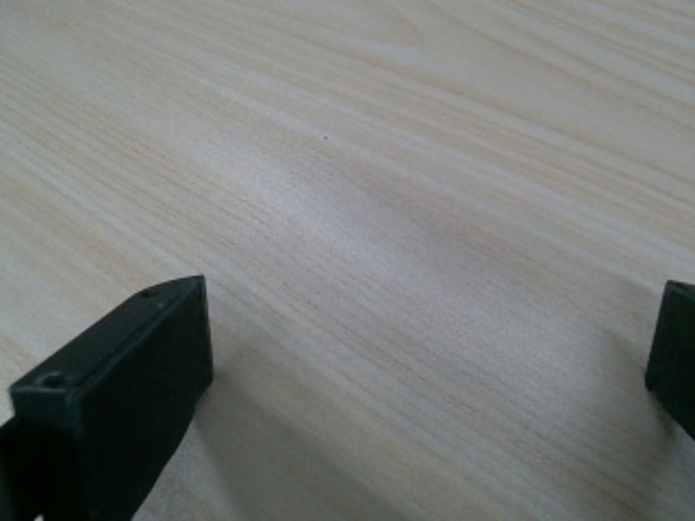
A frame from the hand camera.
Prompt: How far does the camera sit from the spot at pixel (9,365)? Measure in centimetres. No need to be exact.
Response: 11

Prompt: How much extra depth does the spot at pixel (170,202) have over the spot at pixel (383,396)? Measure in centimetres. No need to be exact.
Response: 3

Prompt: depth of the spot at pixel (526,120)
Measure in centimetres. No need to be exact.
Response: 13

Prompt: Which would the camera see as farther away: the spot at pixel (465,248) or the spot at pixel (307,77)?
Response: spot at pixel (307,77)

